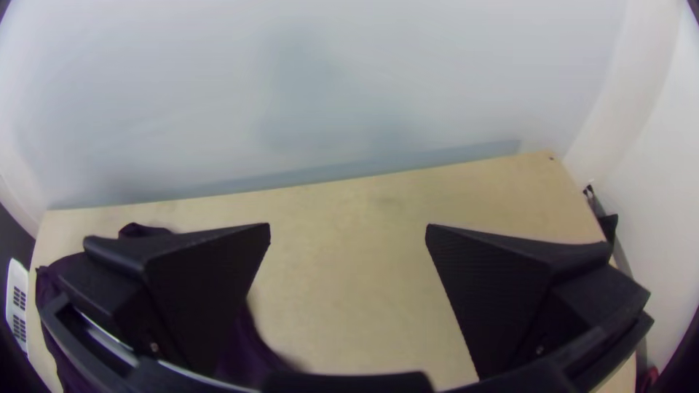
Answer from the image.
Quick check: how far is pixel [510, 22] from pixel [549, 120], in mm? 267
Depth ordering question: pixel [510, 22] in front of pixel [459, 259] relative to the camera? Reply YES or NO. NO
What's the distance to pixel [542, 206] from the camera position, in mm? 255
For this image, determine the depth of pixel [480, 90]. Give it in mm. 308
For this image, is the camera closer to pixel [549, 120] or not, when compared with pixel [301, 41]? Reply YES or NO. NO
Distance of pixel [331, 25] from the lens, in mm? 219
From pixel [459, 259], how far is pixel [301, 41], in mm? 234
